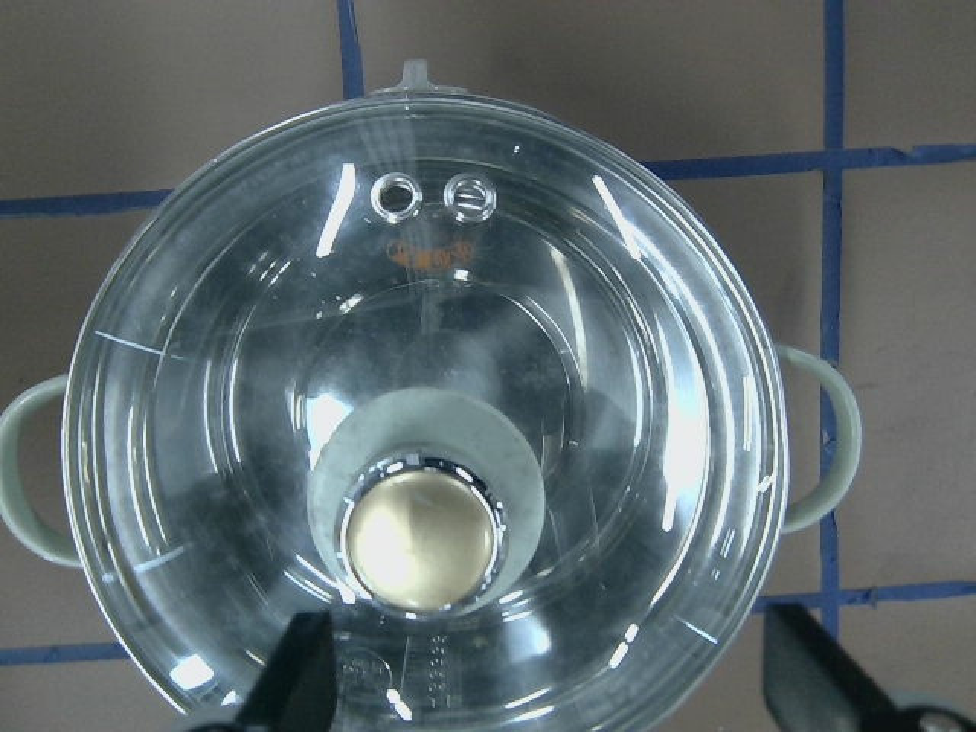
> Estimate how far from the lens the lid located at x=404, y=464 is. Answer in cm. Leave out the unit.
18.1
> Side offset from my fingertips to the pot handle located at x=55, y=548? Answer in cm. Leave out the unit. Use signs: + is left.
+16.7
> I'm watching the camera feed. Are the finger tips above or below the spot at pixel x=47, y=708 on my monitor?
above
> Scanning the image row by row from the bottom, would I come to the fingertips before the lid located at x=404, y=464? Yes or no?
yes
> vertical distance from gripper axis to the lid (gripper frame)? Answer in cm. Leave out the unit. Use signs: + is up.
+3.2
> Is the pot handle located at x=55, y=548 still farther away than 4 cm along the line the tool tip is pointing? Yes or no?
yes
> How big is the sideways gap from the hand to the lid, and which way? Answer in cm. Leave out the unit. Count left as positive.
+3.4
